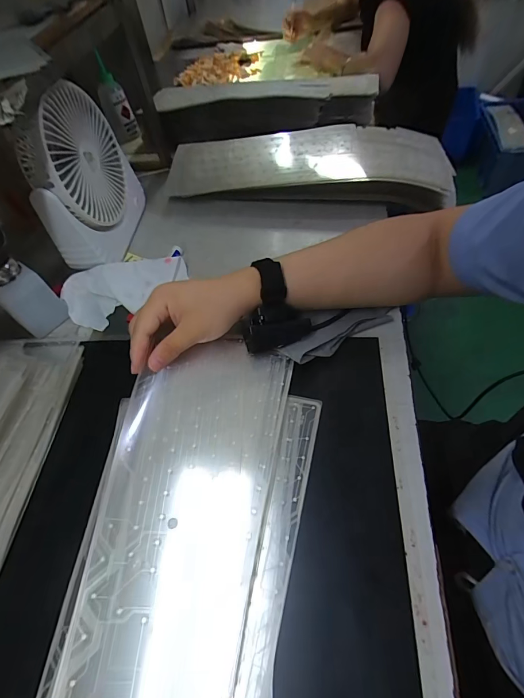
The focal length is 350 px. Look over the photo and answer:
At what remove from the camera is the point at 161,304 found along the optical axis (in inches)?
13.53

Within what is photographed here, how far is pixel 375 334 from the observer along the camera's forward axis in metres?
0.400

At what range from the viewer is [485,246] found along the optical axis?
1.015ft

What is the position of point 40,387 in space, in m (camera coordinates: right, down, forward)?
(-0.243, 0.043, 0.387)

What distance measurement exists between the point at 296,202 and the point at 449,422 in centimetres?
44.6

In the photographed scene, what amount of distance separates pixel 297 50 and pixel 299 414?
1.374 meters

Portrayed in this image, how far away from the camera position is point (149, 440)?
324mm

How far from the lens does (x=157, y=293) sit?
0.349 m

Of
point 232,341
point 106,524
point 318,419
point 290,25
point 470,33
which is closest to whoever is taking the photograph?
point 106,524

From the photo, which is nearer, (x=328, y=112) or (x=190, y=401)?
(x=190, y=401)

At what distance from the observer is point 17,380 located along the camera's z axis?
363 mm

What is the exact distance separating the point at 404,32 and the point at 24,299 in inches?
38.09

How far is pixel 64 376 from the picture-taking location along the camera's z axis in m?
0.401

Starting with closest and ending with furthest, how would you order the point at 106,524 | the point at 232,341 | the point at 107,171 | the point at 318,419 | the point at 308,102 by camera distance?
the point at 106,524, the point at 318,419, the point at 232,341, the point at 107,171, the point at 308,102

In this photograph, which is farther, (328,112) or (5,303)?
(328,112)

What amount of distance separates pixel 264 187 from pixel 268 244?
0.088 m

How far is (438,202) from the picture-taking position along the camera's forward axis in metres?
0.517

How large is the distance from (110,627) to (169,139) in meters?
0.718

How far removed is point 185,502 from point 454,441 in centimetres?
46.3

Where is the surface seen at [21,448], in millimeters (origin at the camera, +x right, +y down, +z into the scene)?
(-236, 98, 346)

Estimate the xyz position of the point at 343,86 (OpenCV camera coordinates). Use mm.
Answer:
(157, -502, 673)

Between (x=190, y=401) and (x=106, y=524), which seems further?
(x=190, y=401)

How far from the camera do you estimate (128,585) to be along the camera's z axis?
264mm
